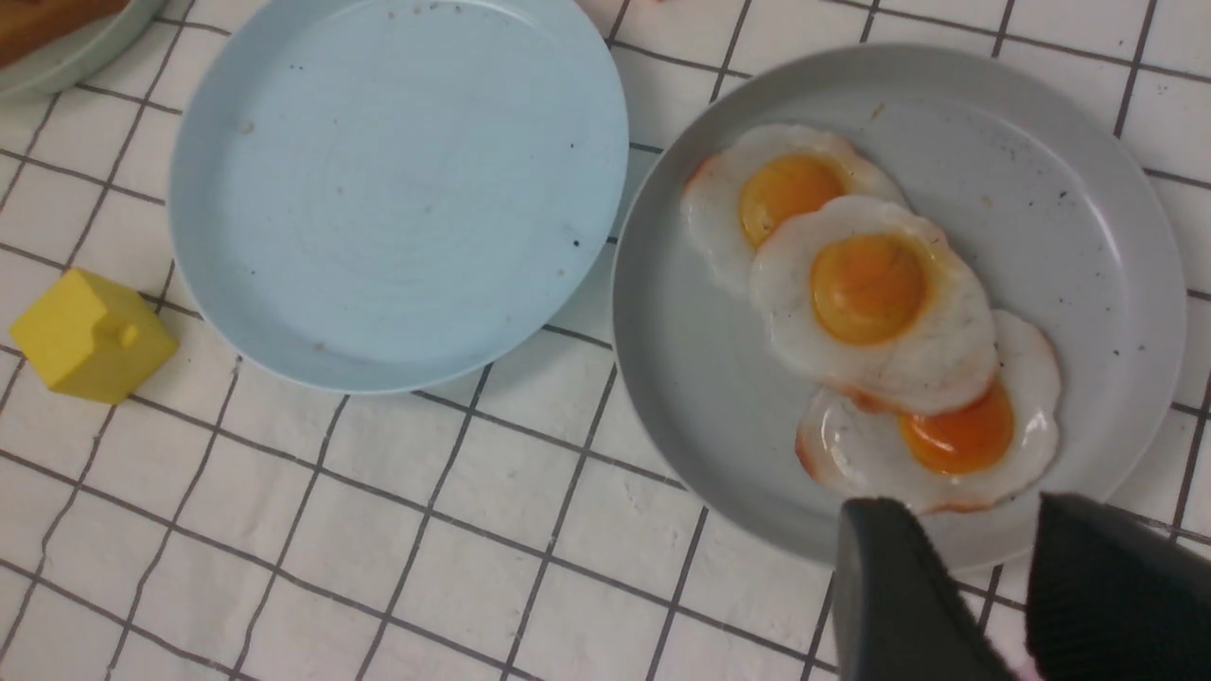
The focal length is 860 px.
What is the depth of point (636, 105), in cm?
34.5
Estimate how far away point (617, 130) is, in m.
0.329
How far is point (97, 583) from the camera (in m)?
0.333
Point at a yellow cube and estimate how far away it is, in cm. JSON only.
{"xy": [95, 341], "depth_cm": 32.1}
